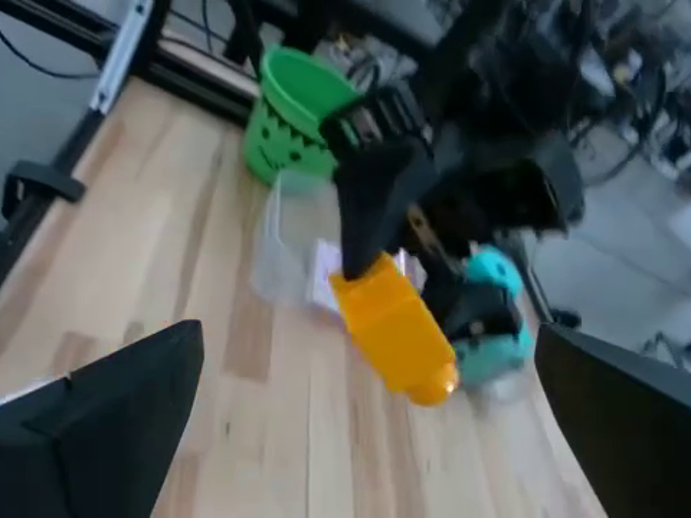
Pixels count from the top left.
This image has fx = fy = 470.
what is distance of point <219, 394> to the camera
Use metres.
approx. 0.402 metres

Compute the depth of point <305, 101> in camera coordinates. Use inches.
approx. 26.0 inches

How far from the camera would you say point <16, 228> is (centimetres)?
approx. 39.4 centimetres

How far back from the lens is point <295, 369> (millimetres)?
approx. 466 millimetres

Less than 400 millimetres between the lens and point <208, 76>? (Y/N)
N

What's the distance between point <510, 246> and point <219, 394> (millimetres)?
approx. 681 millimetres

